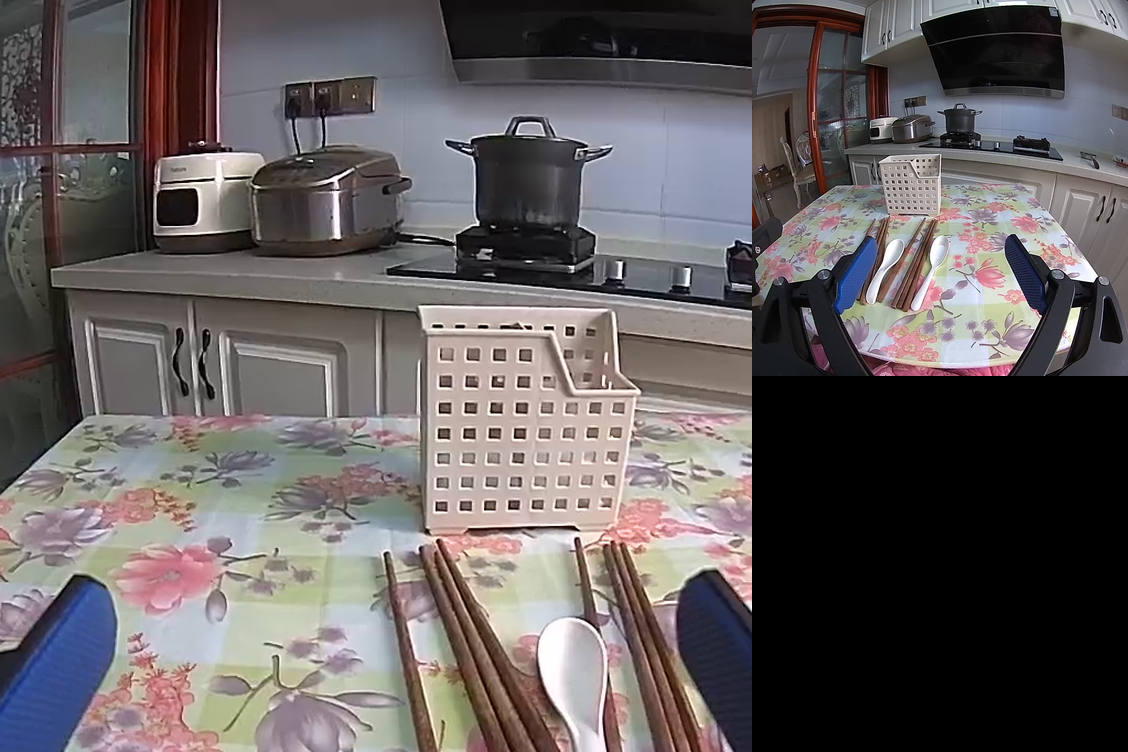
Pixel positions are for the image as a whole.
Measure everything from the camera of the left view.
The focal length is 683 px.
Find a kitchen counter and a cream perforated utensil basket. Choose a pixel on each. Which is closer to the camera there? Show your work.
Kitchen counter: at (730, 317), depth ≈ 78.8 cm
Cream perforated utensil basket: at (520, 425), depth ≈ 44.4 cm
Comparison: 44.4 < 78.8
Closer: cream perforated utensil basket
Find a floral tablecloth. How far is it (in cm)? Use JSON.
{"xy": [202, 657], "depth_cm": 33.7}
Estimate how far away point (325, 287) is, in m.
1.026
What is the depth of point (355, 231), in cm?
131.2
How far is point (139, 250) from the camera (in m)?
1.752
